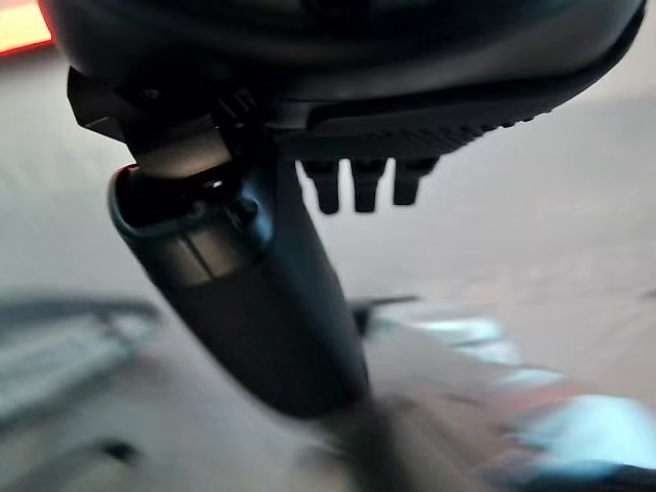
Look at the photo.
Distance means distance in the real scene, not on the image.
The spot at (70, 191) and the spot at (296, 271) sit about 699 mm from each other.
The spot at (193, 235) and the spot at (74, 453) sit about 677 mm from each other.
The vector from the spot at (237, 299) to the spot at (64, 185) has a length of 708 mm.
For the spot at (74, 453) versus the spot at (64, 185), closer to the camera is the spot at (74, 453).
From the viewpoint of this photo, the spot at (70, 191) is 573 mm away.
